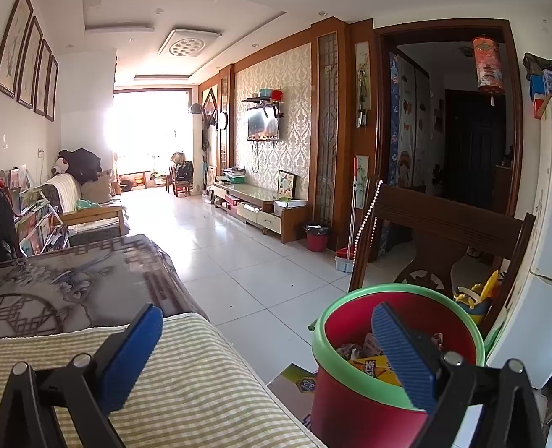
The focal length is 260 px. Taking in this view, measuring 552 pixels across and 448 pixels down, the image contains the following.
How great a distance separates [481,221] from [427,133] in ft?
9.47

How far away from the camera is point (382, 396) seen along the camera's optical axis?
0.618 feet

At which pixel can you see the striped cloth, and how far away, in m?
(202, 425), 0.198 m

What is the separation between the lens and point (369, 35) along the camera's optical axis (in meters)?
1.78

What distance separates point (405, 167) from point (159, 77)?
436.5 cm

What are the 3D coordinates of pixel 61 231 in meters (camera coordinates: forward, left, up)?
(1.376, 1.530, -0.042)

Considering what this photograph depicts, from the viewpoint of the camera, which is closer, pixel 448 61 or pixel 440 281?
pixel 440 281

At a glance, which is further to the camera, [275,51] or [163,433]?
[275,51]

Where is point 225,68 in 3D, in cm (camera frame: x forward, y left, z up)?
(378.8, 83.2, 266.5)

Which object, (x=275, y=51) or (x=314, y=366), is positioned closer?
(x=314, y=366)

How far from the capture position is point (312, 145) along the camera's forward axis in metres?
2.60

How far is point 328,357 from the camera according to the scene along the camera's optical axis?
9.72 inches

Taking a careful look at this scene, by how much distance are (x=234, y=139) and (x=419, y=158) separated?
2.81 metres

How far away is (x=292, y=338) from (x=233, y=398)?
3.982 ft

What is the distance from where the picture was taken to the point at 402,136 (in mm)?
2252

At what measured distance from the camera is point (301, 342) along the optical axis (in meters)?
1.32

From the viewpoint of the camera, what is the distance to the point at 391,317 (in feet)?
0.30

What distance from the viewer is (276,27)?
2376mm

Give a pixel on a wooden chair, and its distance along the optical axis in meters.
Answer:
(437, 236), 0.488 meters
